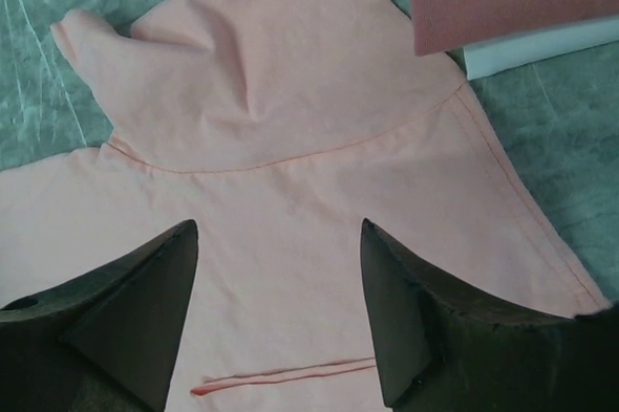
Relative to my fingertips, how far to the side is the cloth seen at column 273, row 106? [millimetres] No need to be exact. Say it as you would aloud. six millimetres to the left
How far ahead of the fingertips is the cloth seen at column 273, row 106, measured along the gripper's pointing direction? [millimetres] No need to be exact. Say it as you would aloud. ninety-eight millimetres
